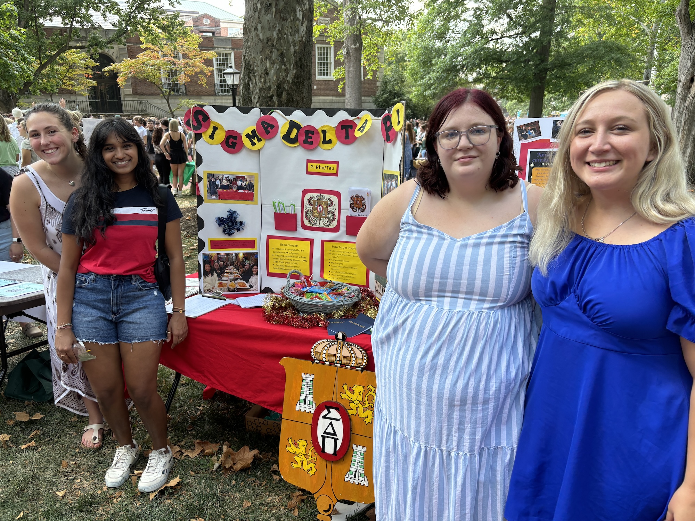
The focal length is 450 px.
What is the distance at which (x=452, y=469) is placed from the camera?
1468mm

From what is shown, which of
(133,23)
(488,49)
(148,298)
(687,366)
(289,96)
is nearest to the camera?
(687,366)

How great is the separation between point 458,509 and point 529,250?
2.85 feet

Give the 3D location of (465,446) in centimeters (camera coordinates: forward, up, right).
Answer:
(145, -60, 38)

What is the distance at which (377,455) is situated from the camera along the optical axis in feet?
5.37

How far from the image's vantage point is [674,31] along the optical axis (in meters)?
18.3

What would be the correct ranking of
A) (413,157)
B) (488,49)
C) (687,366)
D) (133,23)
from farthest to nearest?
(133,23)
(488,49)
(413,157)
(687,366)

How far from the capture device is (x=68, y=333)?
223 centimetres

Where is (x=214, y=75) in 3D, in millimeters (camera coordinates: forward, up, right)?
(30047, 12385, -8890)

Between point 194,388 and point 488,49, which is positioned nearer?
point 194,388

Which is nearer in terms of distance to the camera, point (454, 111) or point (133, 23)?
point (454, 111)

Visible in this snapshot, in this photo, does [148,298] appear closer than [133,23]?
Yes

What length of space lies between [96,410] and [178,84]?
101ft

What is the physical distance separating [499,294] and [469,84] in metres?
17.8

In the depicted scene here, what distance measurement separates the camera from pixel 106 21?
66.3ft

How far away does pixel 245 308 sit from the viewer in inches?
105

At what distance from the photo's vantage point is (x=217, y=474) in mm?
2549

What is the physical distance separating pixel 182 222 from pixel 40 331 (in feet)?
12.7

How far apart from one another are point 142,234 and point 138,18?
21172mm

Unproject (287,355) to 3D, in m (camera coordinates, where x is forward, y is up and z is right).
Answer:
(2.32, -0.49, -0.31)

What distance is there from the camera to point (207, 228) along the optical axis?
2.72 meters

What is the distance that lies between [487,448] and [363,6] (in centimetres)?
1430

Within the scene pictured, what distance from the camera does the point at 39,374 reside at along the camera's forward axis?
134 inches
